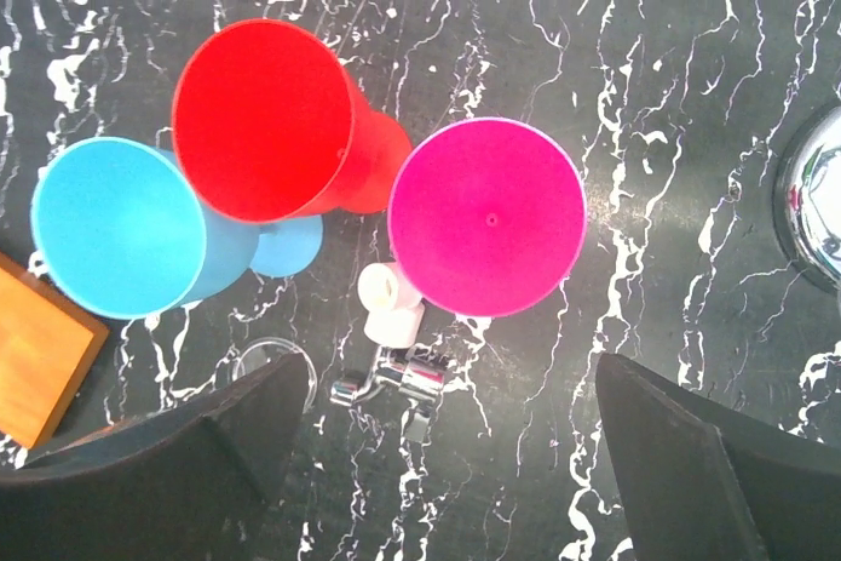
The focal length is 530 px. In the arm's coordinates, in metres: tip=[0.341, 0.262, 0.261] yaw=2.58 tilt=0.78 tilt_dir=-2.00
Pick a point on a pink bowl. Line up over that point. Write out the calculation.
Pink bowl: pixel (450, 190)
Going straight down, the gripper lands at: (474, 322)
Error right in the picture ≈ -0.014 m
Error up in the picture ≈ 0.058 m
Picture right, in the arm's axes = (cos(yaw), sin(yaw)) = (cos(2.58), sin(2.58)) = (-0.846, 0.533)
Picture up, in the arm's axes = (-sin(yaw), cos(yaw)) = (-0.533, -0.846)
Move = error right · picture right + error up · picture up = -0.014 · (-0.846, 0.533) + 0.058 · (-0.533, -0.846) = (-0.019, -0.057) m
Target = tip + move = (0.341, 0.262) + (-0.019, -0.057) = (0.322, 0.205) m
Distance to move = √((-0.019)² + (-0.057)²) = 0.060 m
Lined up already (within 0.02 m)? 0.060 ≥ 0.02, so no
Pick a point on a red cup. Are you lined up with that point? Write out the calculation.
Red cup: pixel (291, 152)
Going straight down, the gripper lands at: (474, 322)
Error right in the picture ≈ -0.109 m
Error up in the picture ≈ 0.085 m
Picture right, in the arm's axes = (cos(yaw), sin(yaw)) = (cos(2.58), sin(2.58)) = (-0.846, 0.533)
Picture up, in the arm's axes = (-sin(yaw), cos(yaw)) = (-0.533, -0.846)
Move = error right · picture right + error up · picture up = -0.109 · (-0.846, 0.533) + 0.085 · (-0.533, -0.846) = (0.047, -0.130) m
Target = tip + move = (0.341, 0.262) + (0.047, -0.130) = (0.388, 0.132) m
Distance to move = √(0.047² + (-0.130)²) = 0.138 m
Lined up (within 0.02 m)? 0.138 ≥ 0.02, so no
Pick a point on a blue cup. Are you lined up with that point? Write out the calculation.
Blue cup: pixel (144, 251)
Going straight down, the gripper lands at: (474, 322)
Error right in the picture ≈ -0.185 m
Error up in the picture ≈ 0.030 m
Picture right, in the arm's axes = (cos(yaw), sin(yaw)) = (cos(2.58), sin(2.58)) = (-0.846, 0.533)
Picture up, in the arm's axes = (-sin(yaw), cos(yaw)) = (-0.533, -0.846)
Move = error right · picture right + error up · picture up = -0.185 · (-0.846, 0.533) + 0.030 · (-0.533, -0.846) = (0.141, -0.124) m
Target = tip + move = (0.341, 0.262) + (0.141, -0.124) = (0.482, 0.138) m
Distance to move = √(0.141² + (-0.124)²) = 0.188 m
Lined up (within 0.02 m)? 0.188 ≥ 0.02, so no
